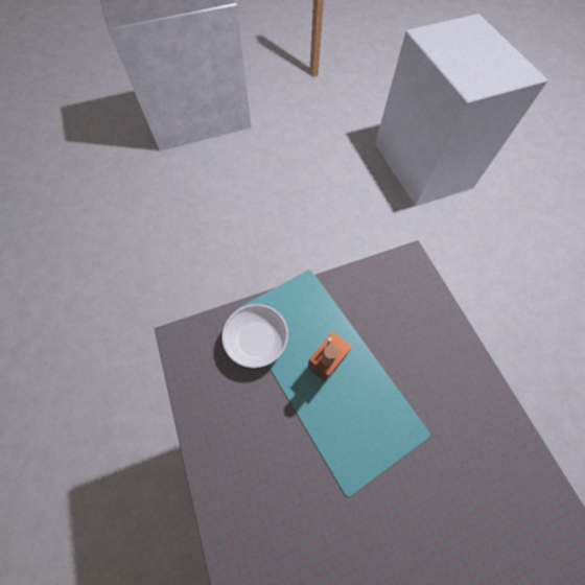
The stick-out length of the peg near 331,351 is 62 mm.
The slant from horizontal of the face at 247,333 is 1°.
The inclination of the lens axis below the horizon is 65°.
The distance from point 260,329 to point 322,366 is 176 mm.
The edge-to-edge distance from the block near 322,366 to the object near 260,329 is 58 mm.
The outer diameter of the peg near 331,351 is 25 mm.
